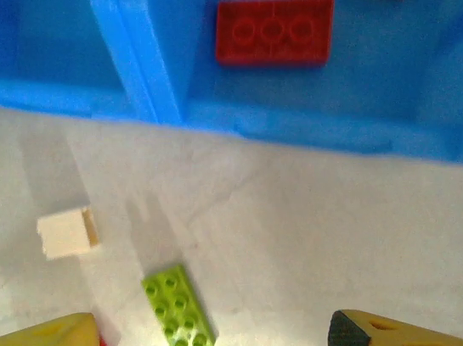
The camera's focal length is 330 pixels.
1. If the robot visits the sorted red brick at <273, 32> first and then the wider lime brick at <178, 309>, which way does it travel between them, left or right?
Left.
2. Mirror the photo across its vertical centre line. From the wider lime brick at <178, 309>, which way is the sorted red brick at <273, 32> now, right or left?
Left.
